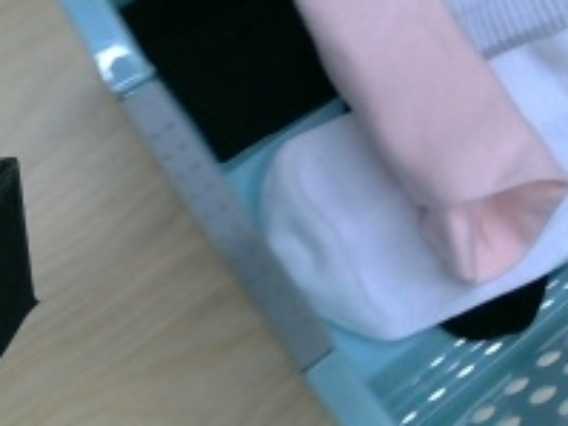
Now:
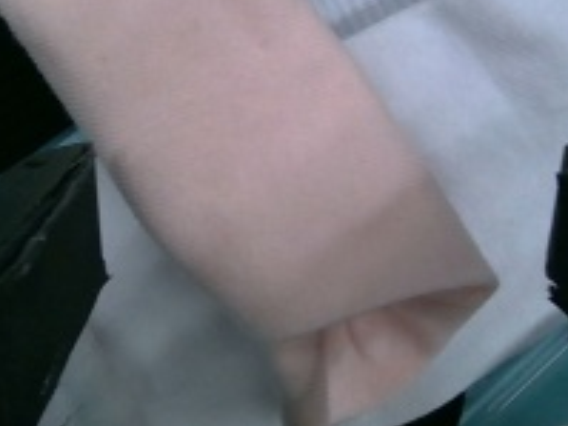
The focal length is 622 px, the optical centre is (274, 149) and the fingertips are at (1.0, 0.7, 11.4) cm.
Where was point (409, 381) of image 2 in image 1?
[514, 261]
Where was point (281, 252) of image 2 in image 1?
[457, 157]
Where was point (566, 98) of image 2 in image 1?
out of view
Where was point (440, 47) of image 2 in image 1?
[533, 70]
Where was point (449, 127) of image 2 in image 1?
[537, 115]
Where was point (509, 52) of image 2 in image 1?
out of view
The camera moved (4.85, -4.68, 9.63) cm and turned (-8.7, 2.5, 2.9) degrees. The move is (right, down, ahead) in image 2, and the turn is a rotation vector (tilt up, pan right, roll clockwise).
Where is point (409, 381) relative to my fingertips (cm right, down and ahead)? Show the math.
Match in image 1: (514, 261)
Lens distortion: small
With the camera's turn undone = (514, 261) rotated by (8.7, -2.5, -2.9) degrees = (483, 153)
Parallax in y = 153 - 381 = -228 px
Pixels from centre = 153 - 149 = 4 px
Depth = (focal length * move down - pixels from centre * move ahead) / parallax = (622 * (-4.68) - 4 * 9.63) / (-228) = (-2910.96 - 38.52) / (-228) = -2949.48 / (-228) = 12.9 cm
Right of the camera = (x - centre x) * depth / focal length = (409 - 274) * 12.9 / 622 = 2.8 cm
Down from the camera = (y - centre y) * depth / focal length = (381 - 149) * 12.9 / 622 = 4.8 cm
Offset = (right, down, depth) - fingertips = (2.8, 4.8, 12.9) - (1.0, 0.7, 11.4) = (1.8, 4.1, 1.5) cm
Between the fingers? no
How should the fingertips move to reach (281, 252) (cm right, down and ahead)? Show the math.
Match in image 1: (457, 157)
Lens distortion: small
With the camera's turn undone = (457, 157) rotated by (8.7, -2.5, -2.9) degrees = (427, 54)
Parallax in y = 54 - 252 = -198 px
Pixels from centre = 54 - 149 = -95 px
Depth = (focal length * move down - pixels from centre * move ahead) / parallax = (622 * (-4.68) - (-95) * 9.63) / (-198) = (-2910.96 - (-914.85)) / (-198) = -1996.11 / (-198) = 10.1 cm
Right of the camera = (x - centre x) * depth / focal length = (281 - 274) * 10.1 / 622 = 0.1 cm
Down from the camera = (y - centre y) * depth / focal length = (252 - 149) * 10.1 / 622 = 1.7 cm
Offset = (right, down, depth) - fingertips = (0.1, 1.7, 10.1) - (1.0, 0.7, 11.4) = (-0.9, 1.0, -1.3) cm
Between the fingers? yes
